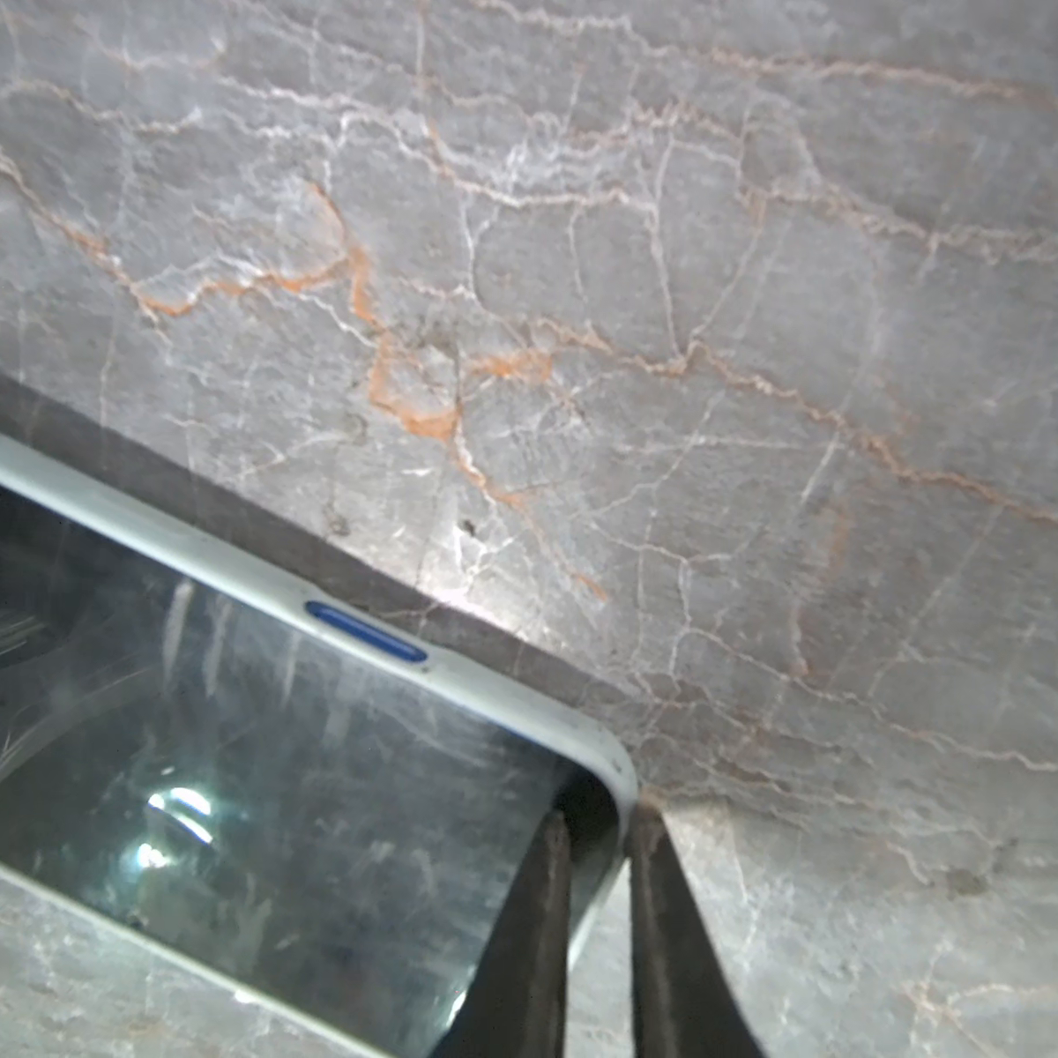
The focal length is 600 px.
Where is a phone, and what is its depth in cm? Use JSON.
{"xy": [70, 689], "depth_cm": 10.3}
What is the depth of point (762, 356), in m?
0.09
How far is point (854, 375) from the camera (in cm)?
8.7
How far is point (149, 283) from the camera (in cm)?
9.8
